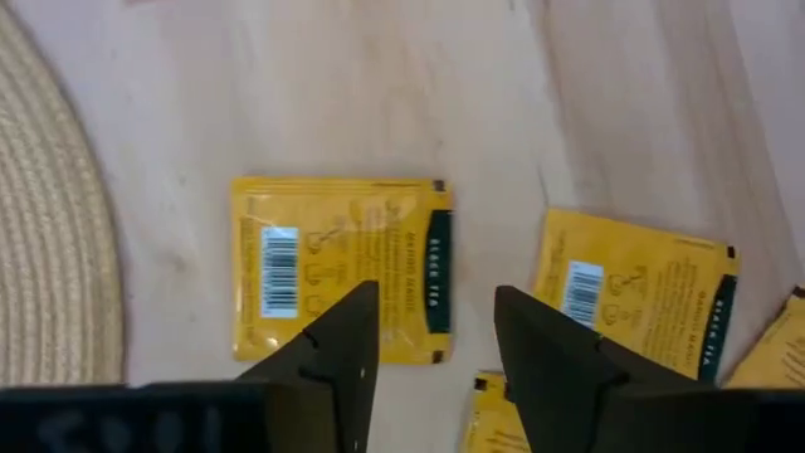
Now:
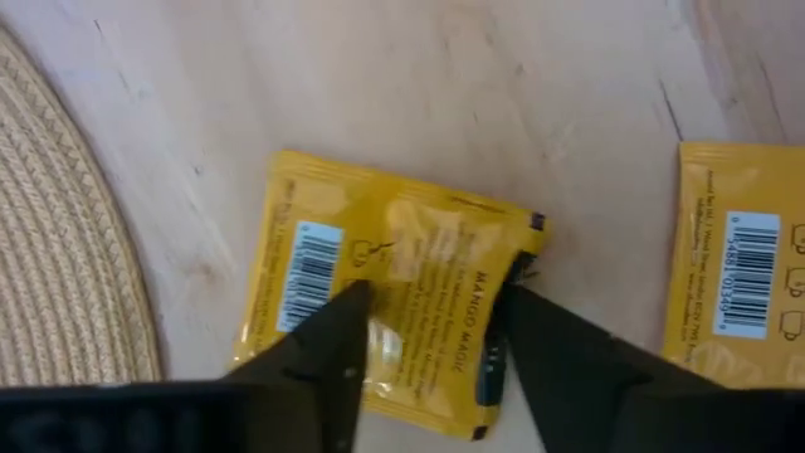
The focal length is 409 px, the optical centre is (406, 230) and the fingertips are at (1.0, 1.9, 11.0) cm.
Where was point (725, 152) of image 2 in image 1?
[573, 219]
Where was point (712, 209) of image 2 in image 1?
[561, 257]
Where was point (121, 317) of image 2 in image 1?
[95, 292]
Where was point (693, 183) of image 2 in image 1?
[551, 238]
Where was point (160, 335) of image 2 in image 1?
[126, 311]
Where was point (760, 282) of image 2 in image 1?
[587, 312]
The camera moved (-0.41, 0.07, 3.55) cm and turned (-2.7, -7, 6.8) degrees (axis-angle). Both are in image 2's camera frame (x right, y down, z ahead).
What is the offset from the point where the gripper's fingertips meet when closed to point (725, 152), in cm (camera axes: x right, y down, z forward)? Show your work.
Same point in image 1: (573, 219)
Lens distortion: small
Without the rotation = (573, 219) rotated by (2.7, 7, -6.8) degrees = (631, 174)
Parallax in x = 631 - 725 = -94 px
Pixels from centre = 631 - 406 = 225 px
Depth = (focal length · move right - pixels from centre · move ahead) / parallax = (409 · (-0.41) - 225 · 3.55) / (-94) = (-167.69 - 798.75) / (-94) = -966.44 / (-94) = 10.3 cm
Right of the camera ≈ 8.2 cm
Down from the camera ≈ -2.0 cm
From the fingertips = (right, down, depth) - fingertips = (8.2, -2.0, 10.3) - (1.0, 1.9, 11.0) = (7.2, -3.9, -0.7) cm
Is that point where the fingertips would close? no
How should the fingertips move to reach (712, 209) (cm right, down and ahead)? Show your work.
Same point in image 1: (561, 257)
Lens distortion: small
Without the rotation = (561, 257) rotated by (2.7, 7, -6.8) degrees = (622, 216)
Parallax in x = 622 - 712 = -90 px
Pixels from centre = 622 - 406 = 216 px
Depth = (focal length · move right - pixels from centre · move ahead) / parallax = (409 · (-0.41) - 216 · 3.55) / (-90) = (-167.69 - 766.8) / (-90) = -934.49 / (-90) = 10.4 cm
Right of the camera = (x - centre x) · depth / focal length = (712 - 406) · 10.4 / 409 = 7.8 cm
Down from the camera = (y - centre y) · depth / focal length = (209 - 230) · 10.4 / 409 = -0.5 cm
From the fingertips = (right, down, depth) - fingertips = (7.8, -0.5, 10.4) - (1.0, 1.9, 11.0) = (6.8, -2.4, -0.6) cm
Is that point where the fingertips would close? no
